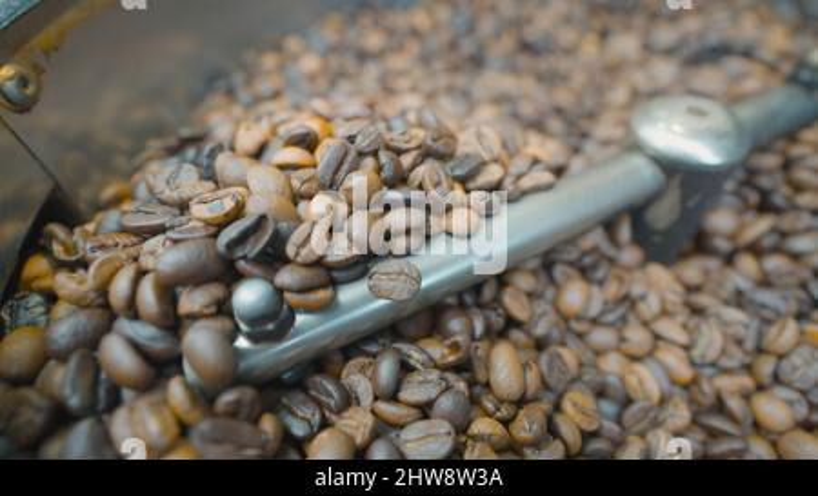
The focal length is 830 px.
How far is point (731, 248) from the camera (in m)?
0.19
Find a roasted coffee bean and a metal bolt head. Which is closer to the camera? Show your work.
Roasted coffee bean: pixel (229, 440), depth: about 12.5 cm
Metal bolt head: pixel (691, 133), depth: about 17.1 cm
Depths: 12.5 < 17.1
Closer: roasted coffee bean
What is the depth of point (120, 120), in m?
0.19
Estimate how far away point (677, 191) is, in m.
0.18
